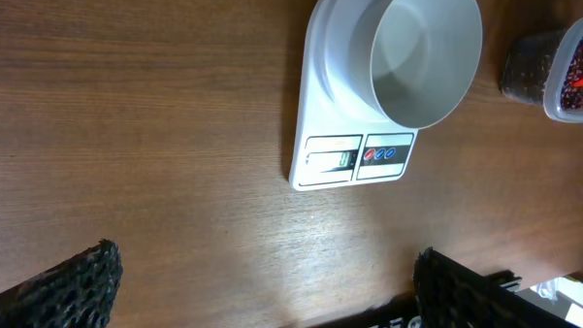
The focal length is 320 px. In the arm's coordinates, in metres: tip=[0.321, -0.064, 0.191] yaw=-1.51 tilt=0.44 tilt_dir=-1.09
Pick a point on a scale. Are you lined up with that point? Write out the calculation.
Scale: at (353, 147)
Going straight down, the gripper lands at: (180, 131)
Error right in the picture: about 0.173 m
Error up in the picture: about -0.026 m
Picture right, in the arm's axes = (cos(yaw), sin(yaw)) = (cos(-1.51), sin(-1.51)) = (0.061, -0.998)
Picture up, in the arm's axes = (-sin(yaw), cos(yaw)) = (0.998, 0.061)
Move = error right * picture right + error up * picture up = 0.173 * (0.061, -0.998) + (-0.026) * (0.998, 0.061) = (-0.015, -0.174) m
Goal = tip + move = (0.321, -0.064) + (-0.015, -0.174) = (0.306, -0.238) m
Length of the move = sqrt((-0.015)^2 + (-0.174)^2) = 0.175 m
Lined up (within 0.02 m)? 0.175 >= 0.02, so no
